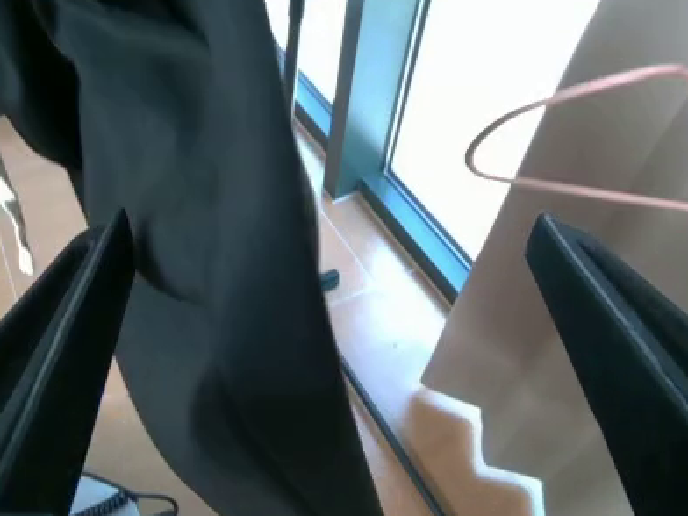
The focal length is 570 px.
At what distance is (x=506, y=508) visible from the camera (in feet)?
3.79

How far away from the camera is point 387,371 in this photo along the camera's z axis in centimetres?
130.9

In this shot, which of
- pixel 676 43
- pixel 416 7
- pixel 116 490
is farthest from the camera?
pixel 416 7

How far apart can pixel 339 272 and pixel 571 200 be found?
713 mm

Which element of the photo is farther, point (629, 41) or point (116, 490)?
point (116, 490)

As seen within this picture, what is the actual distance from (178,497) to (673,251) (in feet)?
3.08

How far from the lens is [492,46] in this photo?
1.15 meters

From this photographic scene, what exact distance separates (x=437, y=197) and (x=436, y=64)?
33.5cm

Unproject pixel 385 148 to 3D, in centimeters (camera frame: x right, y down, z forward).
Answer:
(10.8, -29.6, 156.2)

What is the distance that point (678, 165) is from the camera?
2.132ft

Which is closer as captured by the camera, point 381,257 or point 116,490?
point 116,490

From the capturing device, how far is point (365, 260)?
1.50 metres

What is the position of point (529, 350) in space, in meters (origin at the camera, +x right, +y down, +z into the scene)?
(0.316, 0.160, 1.009)

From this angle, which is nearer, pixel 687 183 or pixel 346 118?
pixel 687 183

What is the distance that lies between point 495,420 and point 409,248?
20.70 inches

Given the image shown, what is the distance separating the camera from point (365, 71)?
132.6 centimetres

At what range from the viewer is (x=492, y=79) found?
118.0 centimetres

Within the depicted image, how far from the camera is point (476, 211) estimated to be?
1376 millimetres

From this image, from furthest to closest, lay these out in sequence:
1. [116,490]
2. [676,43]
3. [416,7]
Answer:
1. [416,7]
2. [116,490]
3. [676,43]

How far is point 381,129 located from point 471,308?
641mm

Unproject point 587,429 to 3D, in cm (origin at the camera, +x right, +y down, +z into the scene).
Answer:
(40.4, 28.7, 98.3)

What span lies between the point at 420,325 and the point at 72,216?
3.158 ft

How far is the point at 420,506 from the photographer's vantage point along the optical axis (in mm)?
1137
